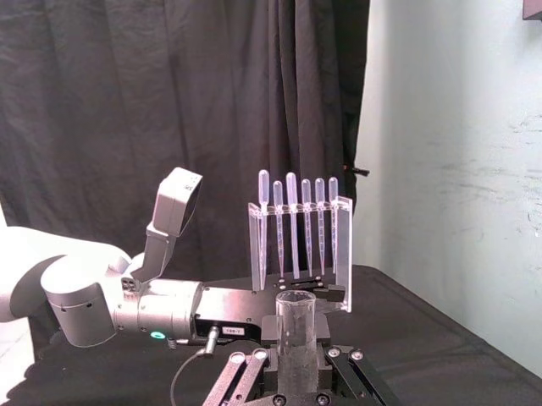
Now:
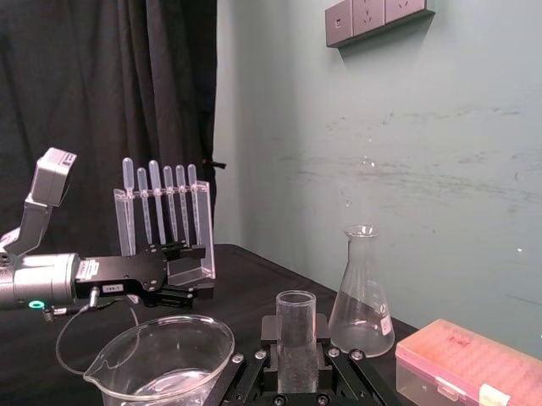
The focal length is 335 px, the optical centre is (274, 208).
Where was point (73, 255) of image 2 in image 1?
[197, 284]
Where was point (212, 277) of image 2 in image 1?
[348, 309]
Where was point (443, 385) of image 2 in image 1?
out of view
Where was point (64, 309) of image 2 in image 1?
[186, 340]
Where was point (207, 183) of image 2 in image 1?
[349, 200]
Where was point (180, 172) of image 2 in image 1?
[320, 186]
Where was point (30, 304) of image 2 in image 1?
[152, 334]
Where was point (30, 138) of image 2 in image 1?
[188, 144]
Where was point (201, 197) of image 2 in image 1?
[342, 216]
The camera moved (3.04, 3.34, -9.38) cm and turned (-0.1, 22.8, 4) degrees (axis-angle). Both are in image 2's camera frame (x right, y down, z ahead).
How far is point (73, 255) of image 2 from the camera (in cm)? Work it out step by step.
In image 1: (197, 284)
Lens distortion: small
Without the rotation = (197, 284) rotated by (0.1, -22.8, -4) degrees = (40, 310)
Shift in y = 310 - 255 = 55 px
Pixels from centre = 310 - 208 = 102 px
Depth = (focal length * move down - pixels from centre * move ahead) / shift = (335 * 3.34 - 102 * (-9.38)) / 55 = (1118.9 - (-956.76)) / 55 = 2075.66 / 55 = 37.7 cm
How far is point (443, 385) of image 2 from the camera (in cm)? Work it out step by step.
In image 1: out of view, so can't triangulate
Depth ≈ 29.7 cm
